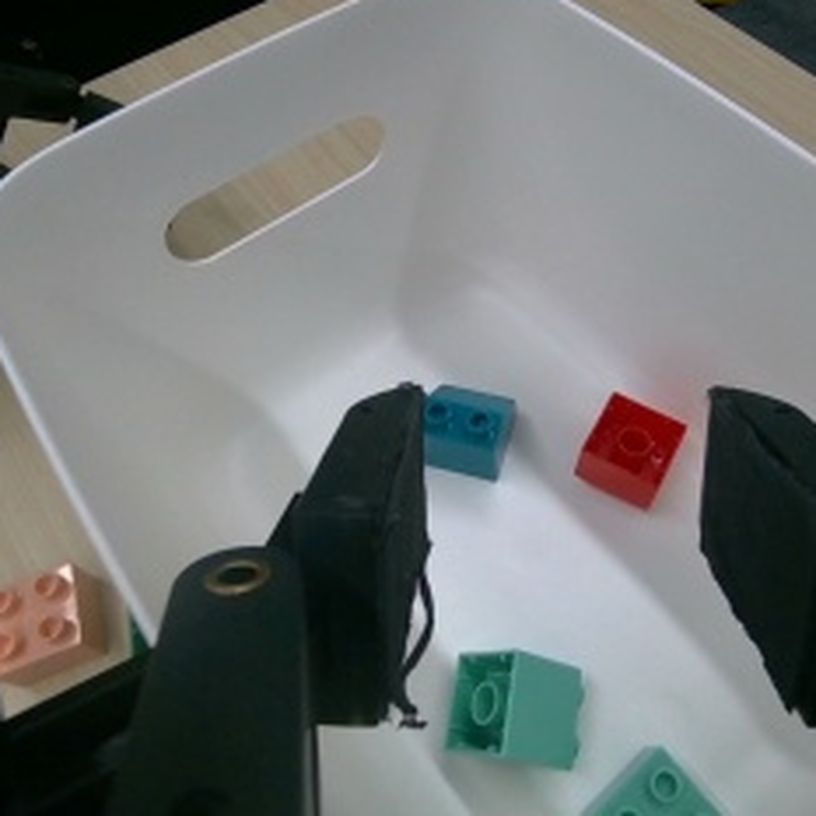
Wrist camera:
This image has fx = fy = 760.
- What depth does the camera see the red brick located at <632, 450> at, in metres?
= 0.294
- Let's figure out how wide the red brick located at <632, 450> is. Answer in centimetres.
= 3.3
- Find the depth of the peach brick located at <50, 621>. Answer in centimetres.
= 26.2
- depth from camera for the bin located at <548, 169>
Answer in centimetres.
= 27.7
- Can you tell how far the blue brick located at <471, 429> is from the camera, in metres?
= 0.281
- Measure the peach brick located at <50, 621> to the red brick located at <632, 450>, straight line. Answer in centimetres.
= 21.7
